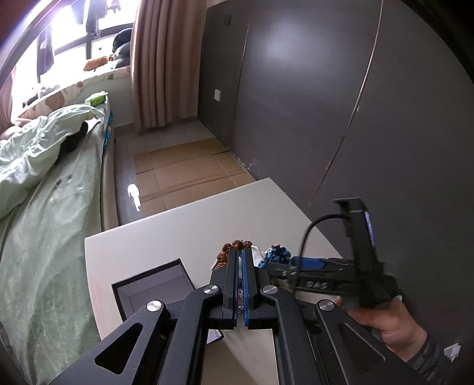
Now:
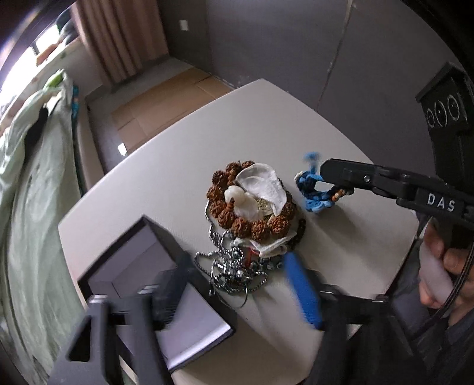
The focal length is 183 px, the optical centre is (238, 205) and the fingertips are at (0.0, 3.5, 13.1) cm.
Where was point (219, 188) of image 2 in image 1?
[226, 254]
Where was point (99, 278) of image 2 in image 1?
[123, 290]
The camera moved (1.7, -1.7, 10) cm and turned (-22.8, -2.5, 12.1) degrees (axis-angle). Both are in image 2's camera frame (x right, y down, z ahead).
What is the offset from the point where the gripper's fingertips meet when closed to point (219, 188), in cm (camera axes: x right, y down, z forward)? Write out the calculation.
Match in image 1: (226, 254)
Lens distortion: small
Without the rotation = (226, 254) rotated by (22.8, 2.5, -12.1) degrees = (237, 181)
Disparity in x = 237 - 219 = 18 px
Pixels from centre = 237 - 238 = -1 px
Depth = (focal length × move right - pixels from centre × move ahead) / disparity = (183 × 1.7 - (-1) × 10) / 18 = (311.1 - (-10)) / 18 = 321.1 / 18 = 17.8 cm
Right of the camera = (x - centre x) × depth / focal length = (219 - 238) × 17.8 / 183 = -1.8 cm
Down from the camera = (y - centre y) × depth / focal length = (188 - 205) × 17.8 / 183 = -1.7 cm
From the fingertips = (right, down, depth) - fingertips = (-1.8, -1.7, 17.8) - (0.0, 3.5, 13.1) = (-1.8, -5.2, 4.7) cm
Would the fingertips close on that exact spot? no
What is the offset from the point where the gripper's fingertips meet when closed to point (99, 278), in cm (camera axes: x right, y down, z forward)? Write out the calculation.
Match in image 1: (123, 290)
Lens distortion: too large to triangulate
Estimated depth ≈ 13.6 cm
Right of the camera ≈ -14.2 cm
Down from the camera ≈ 7.4 cm
From the fingertips = (right, down, depth) - fingertips = (-14.2, 7.4, 13.6) - (0.0, 3.5, 13.1) = (-14.2, 3.9, 0.5) cm
Would the fingertips close on that exact spot? no
